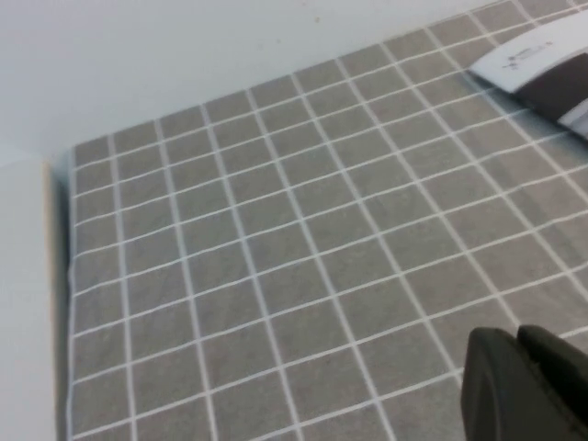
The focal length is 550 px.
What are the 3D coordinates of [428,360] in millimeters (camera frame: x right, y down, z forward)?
(87, 83, 351)

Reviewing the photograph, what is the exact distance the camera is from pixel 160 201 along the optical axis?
0.51m

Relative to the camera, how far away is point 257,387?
0.36 meters

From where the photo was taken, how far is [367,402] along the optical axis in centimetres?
34.1

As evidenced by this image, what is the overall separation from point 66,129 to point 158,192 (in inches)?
5.70

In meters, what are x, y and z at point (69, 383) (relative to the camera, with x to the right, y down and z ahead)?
(-0.157, 0.111, 0.398)

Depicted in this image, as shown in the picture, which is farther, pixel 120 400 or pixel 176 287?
pixel 176 287

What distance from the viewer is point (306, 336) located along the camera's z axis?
0.38 metres

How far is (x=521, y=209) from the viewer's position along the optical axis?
1.364 ft

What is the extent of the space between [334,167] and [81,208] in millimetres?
242

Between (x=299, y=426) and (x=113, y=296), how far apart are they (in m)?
0.19

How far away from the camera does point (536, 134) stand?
466mm

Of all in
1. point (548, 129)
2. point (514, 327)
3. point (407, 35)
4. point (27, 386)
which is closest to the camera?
point (514, 327)

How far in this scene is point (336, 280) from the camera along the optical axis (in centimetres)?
40.7

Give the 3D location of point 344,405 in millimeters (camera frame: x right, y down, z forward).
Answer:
(34, 109, 343)

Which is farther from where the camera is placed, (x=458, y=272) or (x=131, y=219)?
(x=131, y=219)

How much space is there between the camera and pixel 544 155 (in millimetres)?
448

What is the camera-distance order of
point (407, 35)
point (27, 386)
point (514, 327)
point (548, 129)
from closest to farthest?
1. point (514, 327)
2. point (27, 386)
3. point (548, 129)
4. point (407, 35)

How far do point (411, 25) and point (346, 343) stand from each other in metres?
0.39

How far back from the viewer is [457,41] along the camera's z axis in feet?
1.90

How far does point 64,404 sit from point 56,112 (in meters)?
0.31

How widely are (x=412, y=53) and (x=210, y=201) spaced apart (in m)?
0.27

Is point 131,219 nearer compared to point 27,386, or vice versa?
point 27,386
